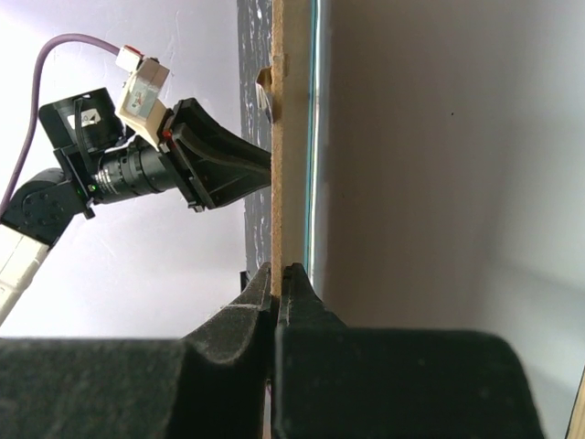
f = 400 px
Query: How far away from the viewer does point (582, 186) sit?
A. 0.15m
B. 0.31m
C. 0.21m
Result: A. 0.15m
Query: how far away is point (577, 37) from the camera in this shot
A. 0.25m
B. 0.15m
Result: B. 0.15m
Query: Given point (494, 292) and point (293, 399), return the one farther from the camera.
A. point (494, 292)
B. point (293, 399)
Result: A. point (494, 292)
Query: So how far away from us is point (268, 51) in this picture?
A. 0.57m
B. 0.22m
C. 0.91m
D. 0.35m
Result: A. 0.57m
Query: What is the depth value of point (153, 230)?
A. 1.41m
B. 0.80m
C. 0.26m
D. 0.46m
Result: B. 0.80m
